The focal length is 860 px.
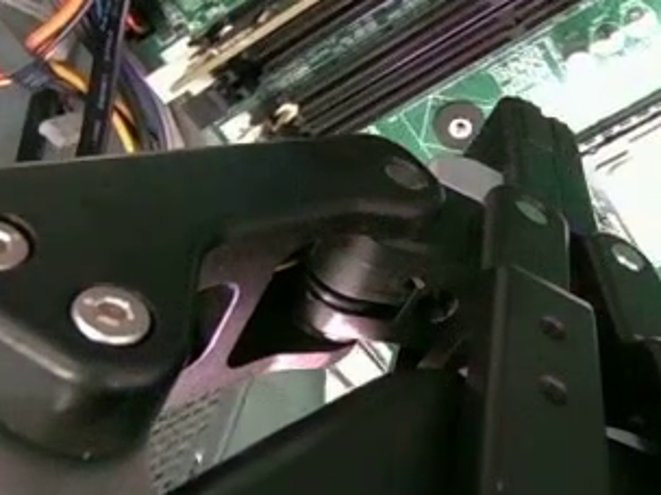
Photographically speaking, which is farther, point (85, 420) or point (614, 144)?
point (614, 144)

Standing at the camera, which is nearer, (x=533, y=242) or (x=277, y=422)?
(x=533, y=242)

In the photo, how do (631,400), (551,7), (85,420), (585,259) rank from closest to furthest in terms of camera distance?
(85,420)
(631,400)
(585,259)
(551,7)

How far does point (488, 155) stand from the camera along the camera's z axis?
0.469ft

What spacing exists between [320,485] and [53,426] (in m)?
0.022

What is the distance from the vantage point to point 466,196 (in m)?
0.124

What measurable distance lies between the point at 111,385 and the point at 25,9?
15.4 centimetres

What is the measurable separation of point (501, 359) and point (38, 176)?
0.048 m

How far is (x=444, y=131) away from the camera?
19.7 cm

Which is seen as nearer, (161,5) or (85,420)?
(85,420)

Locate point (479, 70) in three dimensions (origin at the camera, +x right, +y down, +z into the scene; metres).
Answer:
(0.033, -0.040, 0.190)

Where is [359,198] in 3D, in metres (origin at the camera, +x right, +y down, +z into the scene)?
(0.004, -0.006, 0.105)

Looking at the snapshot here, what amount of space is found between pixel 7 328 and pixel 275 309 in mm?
46

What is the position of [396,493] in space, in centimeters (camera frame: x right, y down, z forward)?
(0.6, 2.1, 7.3)

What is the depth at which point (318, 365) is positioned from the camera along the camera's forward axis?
0.115 m

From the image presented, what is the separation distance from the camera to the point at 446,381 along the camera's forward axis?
8.8 cm

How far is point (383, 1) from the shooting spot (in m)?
0.178

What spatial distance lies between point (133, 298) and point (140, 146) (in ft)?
0.426

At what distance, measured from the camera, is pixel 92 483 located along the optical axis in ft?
0.246

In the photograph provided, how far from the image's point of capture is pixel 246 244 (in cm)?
9.4

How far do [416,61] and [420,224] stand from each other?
0.084m

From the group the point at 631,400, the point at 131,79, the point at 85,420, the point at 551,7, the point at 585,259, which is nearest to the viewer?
the point at 85,420

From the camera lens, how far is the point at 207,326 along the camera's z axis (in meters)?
0.101
